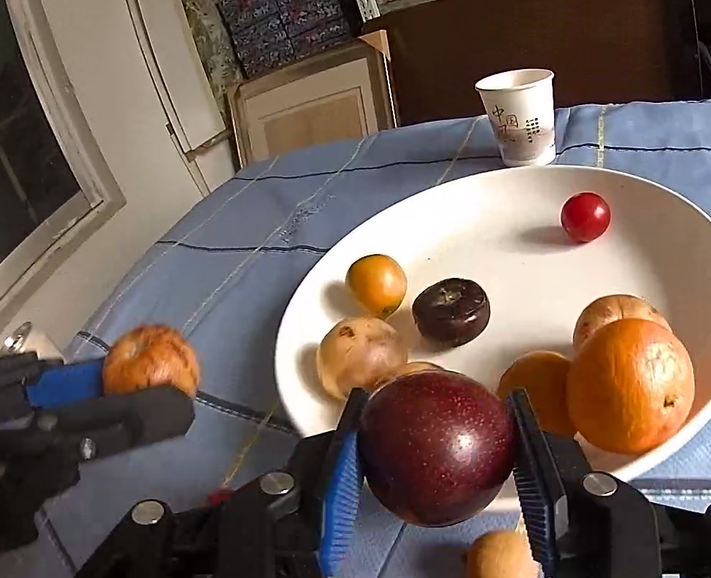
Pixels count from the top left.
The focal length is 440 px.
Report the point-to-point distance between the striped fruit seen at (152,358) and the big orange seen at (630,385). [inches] 6.4 inches.
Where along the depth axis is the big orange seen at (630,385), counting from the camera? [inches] 4.7 inches.
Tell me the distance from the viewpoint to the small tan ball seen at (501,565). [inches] 4.9 inches.
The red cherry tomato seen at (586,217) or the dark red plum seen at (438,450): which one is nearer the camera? The dark red plum.
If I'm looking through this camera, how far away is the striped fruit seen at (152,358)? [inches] 5.8 inches.
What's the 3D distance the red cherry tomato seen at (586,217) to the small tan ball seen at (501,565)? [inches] 8.2 inches.
